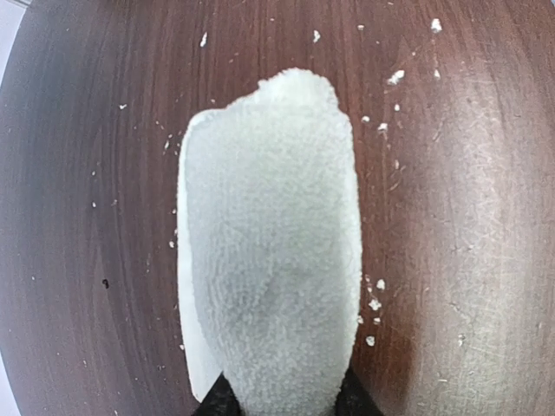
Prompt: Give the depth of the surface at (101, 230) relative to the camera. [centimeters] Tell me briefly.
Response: It's roughly 16.2 centimeters from the lens.

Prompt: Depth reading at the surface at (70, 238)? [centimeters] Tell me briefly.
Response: Somewhere near 17.8 centimeters.

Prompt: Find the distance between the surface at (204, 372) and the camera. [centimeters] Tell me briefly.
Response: The surface at (204, 372) sits about 12.9 centimeters away.

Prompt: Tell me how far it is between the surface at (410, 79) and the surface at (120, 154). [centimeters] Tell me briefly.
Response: Roughly 16.0 centimeters in a straight line.

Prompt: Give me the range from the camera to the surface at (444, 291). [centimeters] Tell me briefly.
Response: Maybe 9.4 centimeters.

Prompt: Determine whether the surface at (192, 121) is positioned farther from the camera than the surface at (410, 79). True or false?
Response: True

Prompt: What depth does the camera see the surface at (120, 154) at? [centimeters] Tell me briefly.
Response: Around 15.6 centimeters.

